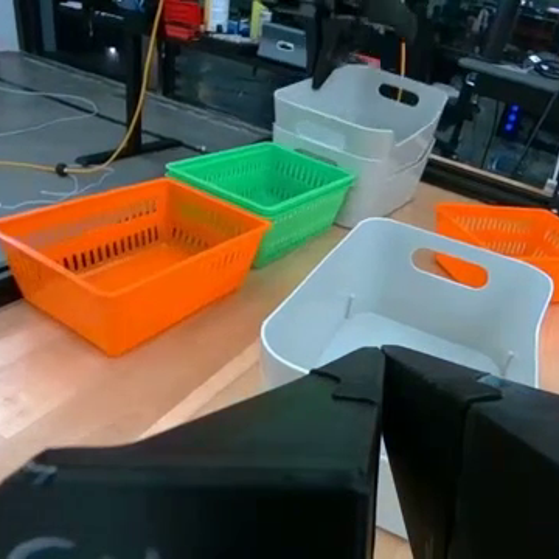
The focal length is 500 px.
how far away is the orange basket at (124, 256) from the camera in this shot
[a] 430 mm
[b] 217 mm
[a] 430 mm
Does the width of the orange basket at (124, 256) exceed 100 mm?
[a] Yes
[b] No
[a] Yes
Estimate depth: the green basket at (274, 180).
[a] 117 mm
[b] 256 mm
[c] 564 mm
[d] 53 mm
[c] 564 mm
